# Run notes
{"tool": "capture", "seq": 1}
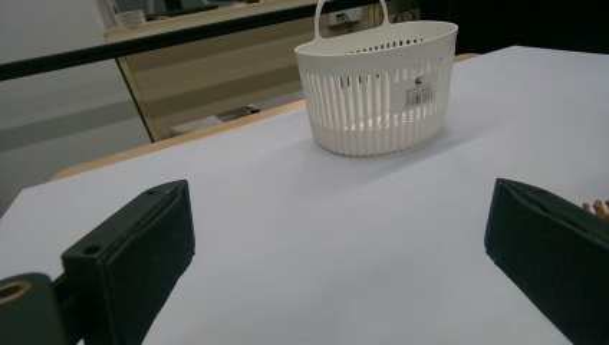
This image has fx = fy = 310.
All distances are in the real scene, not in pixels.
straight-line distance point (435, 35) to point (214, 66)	1185 millimeters.
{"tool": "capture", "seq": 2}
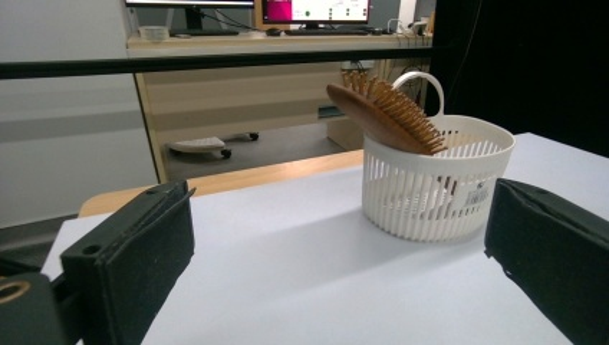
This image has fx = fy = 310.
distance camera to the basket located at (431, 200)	298 millimeters.
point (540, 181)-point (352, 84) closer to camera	Point (352, 84).
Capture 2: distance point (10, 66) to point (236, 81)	732 millimeters.
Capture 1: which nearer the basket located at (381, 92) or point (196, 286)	Point (196, 286).
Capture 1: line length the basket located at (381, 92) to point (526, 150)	143 millimeters.
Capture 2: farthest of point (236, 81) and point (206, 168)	Point (206, 168).
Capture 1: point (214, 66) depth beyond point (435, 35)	1013 millimeters.
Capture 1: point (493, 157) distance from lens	278 millimeters.
